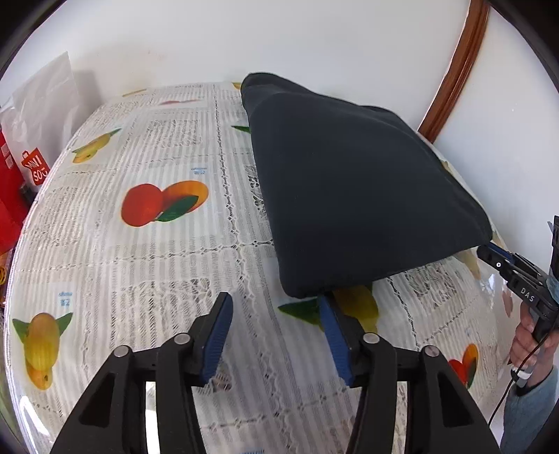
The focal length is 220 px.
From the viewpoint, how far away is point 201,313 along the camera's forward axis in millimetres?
126

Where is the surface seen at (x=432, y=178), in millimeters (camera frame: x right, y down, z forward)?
(163, -66, 173)

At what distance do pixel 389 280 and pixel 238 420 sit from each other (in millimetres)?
160

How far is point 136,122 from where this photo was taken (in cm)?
23.2

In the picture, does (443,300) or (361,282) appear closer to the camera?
(361,282)

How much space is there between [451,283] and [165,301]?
28.2 centimetres

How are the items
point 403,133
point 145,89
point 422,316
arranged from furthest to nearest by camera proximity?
point 145,89 > point 403,133 > point 422,316

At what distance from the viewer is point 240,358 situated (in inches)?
4.50

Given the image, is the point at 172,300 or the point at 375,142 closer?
the point at 172,300

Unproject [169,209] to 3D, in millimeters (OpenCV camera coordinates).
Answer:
(-91, -29, 165)

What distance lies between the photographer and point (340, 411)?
0.104 meters

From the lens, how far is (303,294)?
0.375ft

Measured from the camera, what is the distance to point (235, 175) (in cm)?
20.3

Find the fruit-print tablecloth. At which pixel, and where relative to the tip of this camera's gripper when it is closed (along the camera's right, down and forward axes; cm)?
[157, 244], offset (-9.0, -3.3, 1.5)

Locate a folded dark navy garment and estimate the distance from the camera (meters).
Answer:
(353, 195), 0.136 meters

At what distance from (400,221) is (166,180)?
0.207 meters

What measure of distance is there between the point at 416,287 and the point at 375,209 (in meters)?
0.100

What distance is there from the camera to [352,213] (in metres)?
0.131

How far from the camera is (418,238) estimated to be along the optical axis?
135mm
